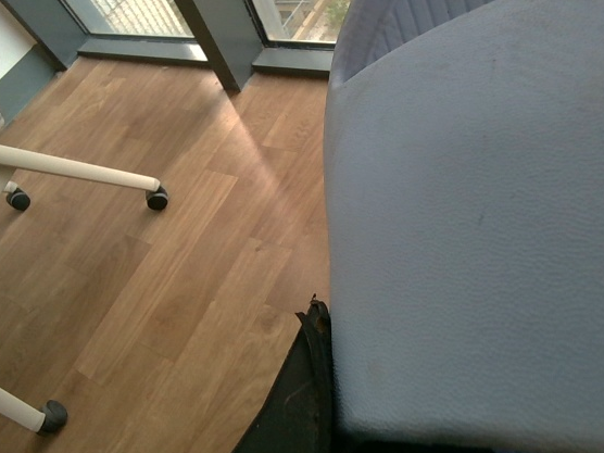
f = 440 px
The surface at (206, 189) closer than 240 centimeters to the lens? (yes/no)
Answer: yes
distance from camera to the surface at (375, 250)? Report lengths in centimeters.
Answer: 7 centimeters
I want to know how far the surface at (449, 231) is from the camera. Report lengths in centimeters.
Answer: 6 centimeters
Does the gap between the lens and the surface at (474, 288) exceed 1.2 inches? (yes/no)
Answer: yes
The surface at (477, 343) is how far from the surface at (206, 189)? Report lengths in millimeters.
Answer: 988 millimeters
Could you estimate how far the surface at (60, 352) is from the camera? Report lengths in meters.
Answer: 0.87 meters
